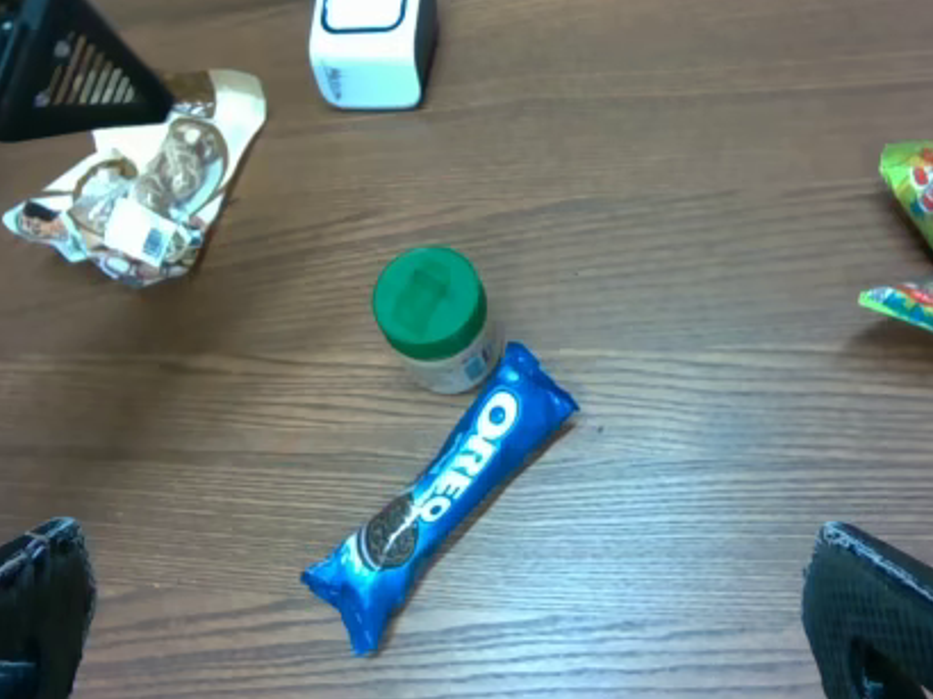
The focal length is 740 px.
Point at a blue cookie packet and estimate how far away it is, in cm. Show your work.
Position in the image: (362, 579)
Edge pixels: (340, 611), (549, 376)
Apparent span = sqrt((549 - 340)^2 + (611 - 376)^2) = 314 px
Physical span ≈ 17.9 cm
Distance from the camera = focal length * physical span / apparent span = 740 * 17.9 / 314 = 42.2 cm
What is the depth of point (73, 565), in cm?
9.1
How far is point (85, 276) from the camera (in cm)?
61.1
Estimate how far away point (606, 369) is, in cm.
47.4
